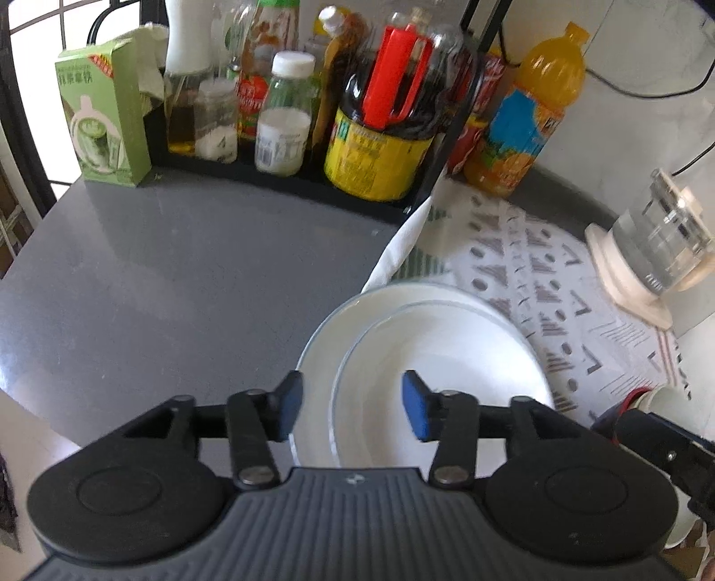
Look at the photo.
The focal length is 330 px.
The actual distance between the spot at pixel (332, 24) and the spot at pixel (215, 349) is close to 0.291 m.
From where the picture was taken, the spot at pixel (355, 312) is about 0.228 m away.
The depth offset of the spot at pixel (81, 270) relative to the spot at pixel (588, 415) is -0.041 m.
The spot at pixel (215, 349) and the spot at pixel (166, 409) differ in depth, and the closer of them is the spot at pixel (166, 409).
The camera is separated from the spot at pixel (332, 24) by 0.219 m.
